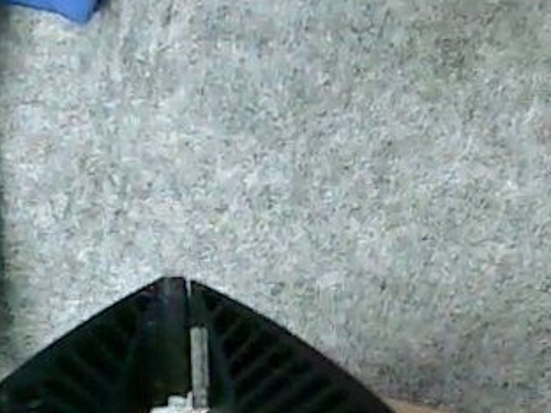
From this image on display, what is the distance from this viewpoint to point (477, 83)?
198 mm

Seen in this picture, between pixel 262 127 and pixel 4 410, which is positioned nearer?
pixel 4 410

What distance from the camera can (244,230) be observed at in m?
0.210

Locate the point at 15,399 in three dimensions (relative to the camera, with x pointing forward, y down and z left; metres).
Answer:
(0.099, 0.024, 0.032)

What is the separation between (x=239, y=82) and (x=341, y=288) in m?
0.064

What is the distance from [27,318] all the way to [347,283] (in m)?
0.089

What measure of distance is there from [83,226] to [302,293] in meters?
0.061

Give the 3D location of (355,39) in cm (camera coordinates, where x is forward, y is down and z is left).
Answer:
(19.1, -4.0, -1.9)

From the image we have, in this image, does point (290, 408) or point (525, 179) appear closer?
point (290, 408)

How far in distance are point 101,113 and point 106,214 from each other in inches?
1.09

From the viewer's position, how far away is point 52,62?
7.48 inches

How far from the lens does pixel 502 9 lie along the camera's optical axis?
0.626 feet

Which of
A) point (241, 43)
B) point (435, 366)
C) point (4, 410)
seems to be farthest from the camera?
point (435, 366)

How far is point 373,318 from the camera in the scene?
22.4 centimetres

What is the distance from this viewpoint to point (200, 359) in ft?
0.396

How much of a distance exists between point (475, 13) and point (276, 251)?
0.077m

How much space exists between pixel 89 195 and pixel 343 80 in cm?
7.1

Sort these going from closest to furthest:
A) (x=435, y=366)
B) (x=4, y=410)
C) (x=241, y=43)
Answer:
(x=4, y=410) → (x=241, y=43) → (x=435, y=366)

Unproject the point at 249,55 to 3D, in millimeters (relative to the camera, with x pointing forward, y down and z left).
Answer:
(190, -36, 6)

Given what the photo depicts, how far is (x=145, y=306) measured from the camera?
124mm

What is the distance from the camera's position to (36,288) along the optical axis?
8.53 inches

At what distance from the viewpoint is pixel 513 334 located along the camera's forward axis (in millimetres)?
231
